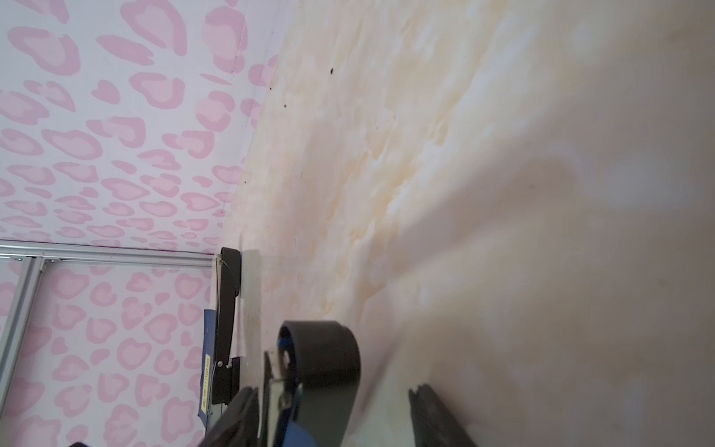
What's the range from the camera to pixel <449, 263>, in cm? About 9.6 cm.
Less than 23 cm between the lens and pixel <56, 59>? no
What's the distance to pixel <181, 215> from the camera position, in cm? It's about 64.0 cm away.
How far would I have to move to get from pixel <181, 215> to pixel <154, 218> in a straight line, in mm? They're about 59 mm apart.
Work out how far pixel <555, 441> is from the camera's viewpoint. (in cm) Looks like 6.6 cm.
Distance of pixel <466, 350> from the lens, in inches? It's roughly 3.4 in from the lens.
